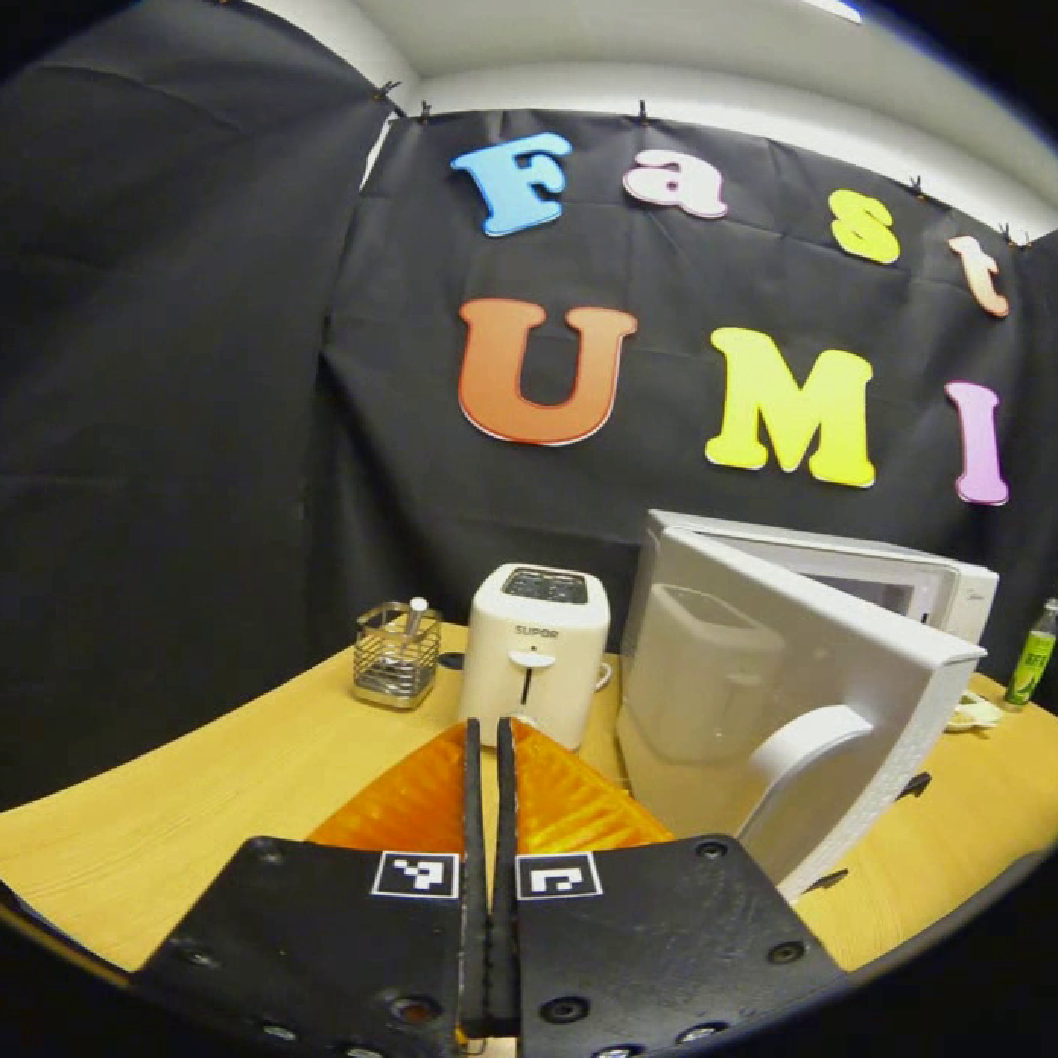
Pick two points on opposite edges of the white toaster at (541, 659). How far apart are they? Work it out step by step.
True size ≈ 11.5 cm
Endpoints: (465, 650), (601, 666)
Size in pixels = √((601 − 465)² + (666 − 650)²) = 137 px
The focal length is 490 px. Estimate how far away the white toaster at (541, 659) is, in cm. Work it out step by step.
Distance = focal length × true size / size in pixels = 490 × 11.5 / 137 = 41.1 cm
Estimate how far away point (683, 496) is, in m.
0.79
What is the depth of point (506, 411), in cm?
81.4
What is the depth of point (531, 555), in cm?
81.5
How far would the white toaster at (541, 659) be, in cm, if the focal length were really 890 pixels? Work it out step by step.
Distance = focal length × true size / size in pixels = 890 × 11.5 / 137 = 74.7 cm
